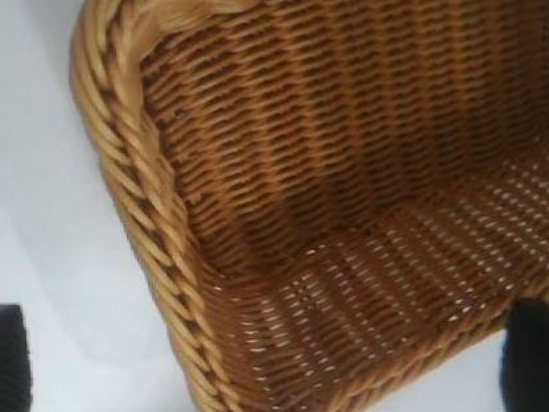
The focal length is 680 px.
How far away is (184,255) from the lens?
22.2 cm

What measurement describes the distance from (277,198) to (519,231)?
0.375 feet

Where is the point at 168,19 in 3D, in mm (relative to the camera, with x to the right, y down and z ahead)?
(-37, -65, 239)

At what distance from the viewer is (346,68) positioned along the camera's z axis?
30.4 cm

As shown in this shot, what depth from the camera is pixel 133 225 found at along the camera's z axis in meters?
0.212

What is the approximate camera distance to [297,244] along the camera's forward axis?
1.075 feet

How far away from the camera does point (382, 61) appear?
1.021 feet

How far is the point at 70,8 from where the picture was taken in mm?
270

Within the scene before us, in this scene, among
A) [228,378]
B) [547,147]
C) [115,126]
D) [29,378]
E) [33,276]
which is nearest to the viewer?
[29,378]

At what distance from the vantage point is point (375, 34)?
30.6cm

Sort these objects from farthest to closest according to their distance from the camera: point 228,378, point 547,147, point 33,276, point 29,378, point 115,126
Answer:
point 547,147 > point 33,276 > point 228,378 > point 115,126 > point 29,378

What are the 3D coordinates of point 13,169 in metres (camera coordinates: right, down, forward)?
(-0.106, -0.015, 0.279)

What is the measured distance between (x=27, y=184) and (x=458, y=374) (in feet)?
0.970

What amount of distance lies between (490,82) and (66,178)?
207 mm

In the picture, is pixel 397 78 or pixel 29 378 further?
pixel 397 78

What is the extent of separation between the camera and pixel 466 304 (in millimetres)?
290

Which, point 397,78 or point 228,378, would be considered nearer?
point 228,378

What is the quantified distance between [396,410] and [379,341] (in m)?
0.162

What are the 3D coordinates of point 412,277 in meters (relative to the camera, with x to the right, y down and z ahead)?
(0.063, 0.033, 0.310)

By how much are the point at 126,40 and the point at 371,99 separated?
14.7 centimetres

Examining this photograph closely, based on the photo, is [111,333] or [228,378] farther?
[111,333]

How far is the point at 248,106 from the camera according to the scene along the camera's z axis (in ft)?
0.947

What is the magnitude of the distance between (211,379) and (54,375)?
0.383 ft
